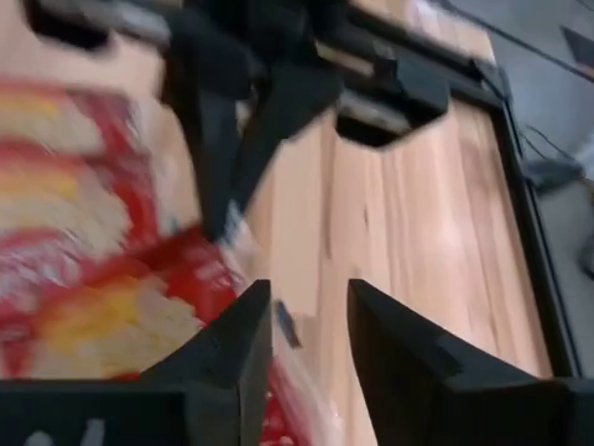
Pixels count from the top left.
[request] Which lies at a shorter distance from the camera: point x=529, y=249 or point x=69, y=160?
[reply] point x=69, y=160
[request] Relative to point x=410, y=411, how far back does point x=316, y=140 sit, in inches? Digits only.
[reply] 12.6
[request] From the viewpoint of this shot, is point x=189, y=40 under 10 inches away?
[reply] yes
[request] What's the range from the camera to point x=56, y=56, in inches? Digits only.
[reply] 12.2
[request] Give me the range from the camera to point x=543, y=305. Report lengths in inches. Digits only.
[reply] 16.4
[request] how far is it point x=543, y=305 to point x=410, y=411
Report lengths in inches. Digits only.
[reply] 16.6
